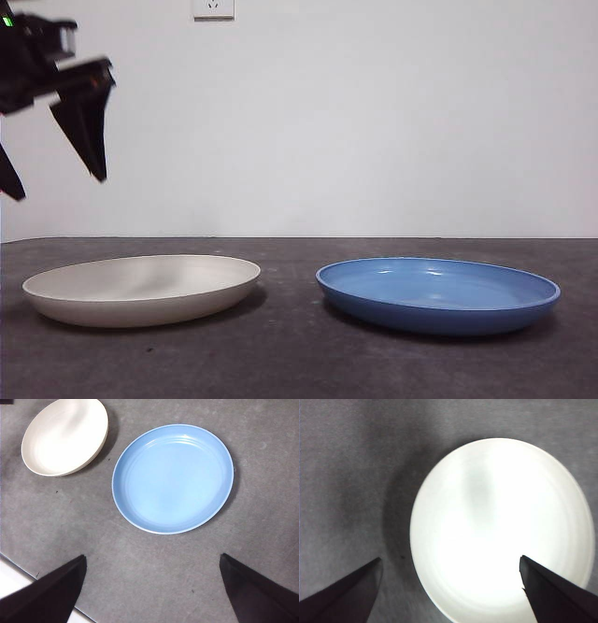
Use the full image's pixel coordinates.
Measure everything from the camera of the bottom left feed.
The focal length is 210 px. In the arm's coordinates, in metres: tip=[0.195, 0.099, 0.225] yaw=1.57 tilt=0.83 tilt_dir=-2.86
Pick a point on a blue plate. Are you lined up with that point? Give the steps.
Blue plate: pixel (172, 478)
Where the gripper would land if lowered vertically: (193, 587)
Gap right in the image ≈ -0.021 m
Gap up in the image ≈ 0.176 m
Image right, in the arm's axes = (cos(yaw), sin(yaw)) = (cos(1.57), sin(1.57)) = (0.001, 1.000)
Image up, in the arm's axes = (-sin(yaw), cos(yaw)) = (-1.000, 0.001)
Move = gap right × image right + gap up × image up = -0.021 × (0.001, 1.000) + 0.176 × (-1.000, 0.001) = (-0.176, -0.021) m
Goal = tip + move = (0.195, 0.099) + (-0.176, -0.021) = (0.019, 0.078) m
Length of the move = √((-0.176)² + (-0.021)²) = 0.177 m
Lined up (within 0.02 m)? 0.177 ≥ 0.02, so no
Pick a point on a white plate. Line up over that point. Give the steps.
White plate: pixel (65, 437)
Where the gripper would land if lowered vertically: (193, 587)
Gap right in the image ≈ -0.245 m
Gap up in the image ≈ 0.303 m
Image right, in the arm's axes = (cos(yaw), sin(yaw)) = (cos(1.57), sin(1.57)) = (0.001, 1.000)
Image up, in the arm's axes = (-sin(yaw), cos(yaw)) = (-1.000, 0.001)
Move = gap right × image right + gap up × image up = -0.245 × (0.001, 1.000) + 0.303 × (-1.000, 0.001) = (-0.303, -0.245) m
Goal = tip + move = (0.195, 0.099) + (-0.303, -0.245) = (-0.108, -0.146) m
Length of the move = √((-0.303)² + (-0.245)²) = 0.390 m
Already lined up (within 0.02 m)? 0.390 ≥ 0.02, so no
